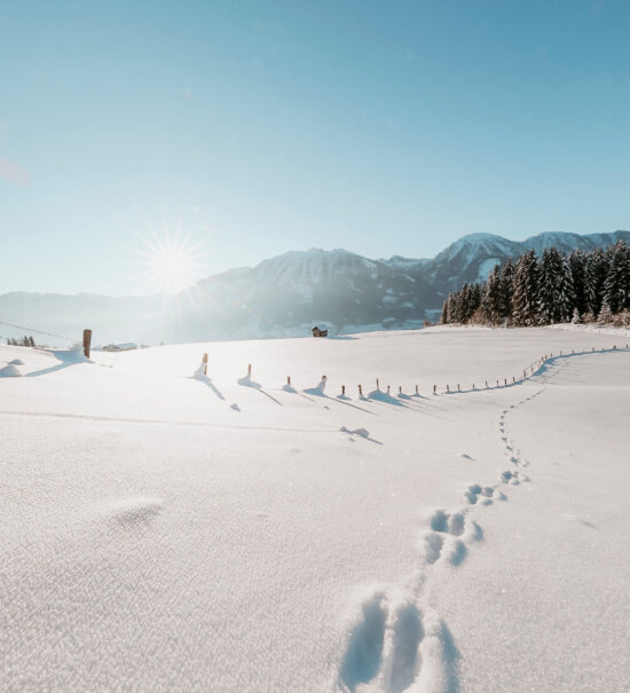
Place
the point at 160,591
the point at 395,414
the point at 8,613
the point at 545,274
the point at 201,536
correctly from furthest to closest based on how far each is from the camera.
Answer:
the point at 545,274
the point at 395,414
the point at 201,536
the point at 160,591
the point at 8,613

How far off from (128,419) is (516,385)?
65.5ft

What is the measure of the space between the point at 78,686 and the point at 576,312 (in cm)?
6517

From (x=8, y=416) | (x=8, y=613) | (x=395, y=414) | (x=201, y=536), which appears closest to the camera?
(x=8, y=613)

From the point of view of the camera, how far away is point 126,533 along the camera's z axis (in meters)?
1.58

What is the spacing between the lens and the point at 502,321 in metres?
60.6

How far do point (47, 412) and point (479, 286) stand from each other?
263ft

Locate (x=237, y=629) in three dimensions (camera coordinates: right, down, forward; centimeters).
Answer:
(-29, 106, 123)

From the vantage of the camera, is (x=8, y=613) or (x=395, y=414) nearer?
(x=8, y=613)

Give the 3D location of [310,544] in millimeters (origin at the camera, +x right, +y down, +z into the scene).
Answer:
(-23, 1152, 1894)

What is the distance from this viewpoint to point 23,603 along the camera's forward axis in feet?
3.51

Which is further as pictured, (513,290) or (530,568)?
(513,290)

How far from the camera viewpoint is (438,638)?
141 centimetres

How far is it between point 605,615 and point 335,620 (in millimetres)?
1423

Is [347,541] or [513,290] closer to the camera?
[347,541]

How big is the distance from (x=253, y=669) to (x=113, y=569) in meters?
0.68

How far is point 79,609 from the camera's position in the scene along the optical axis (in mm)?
1107

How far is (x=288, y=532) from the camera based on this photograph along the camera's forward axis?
6.43 ft

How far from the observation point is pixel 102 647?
1.02m

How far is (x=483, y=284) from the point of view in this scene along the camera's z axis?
72938 millimetres

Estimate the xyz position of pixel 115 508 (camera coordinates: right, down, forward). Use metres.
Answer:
(-1.07, 0.86, 1.74)

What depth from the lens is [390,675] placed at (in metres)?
1.25

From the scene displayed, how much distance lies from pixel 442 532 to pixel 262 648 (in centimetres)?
175
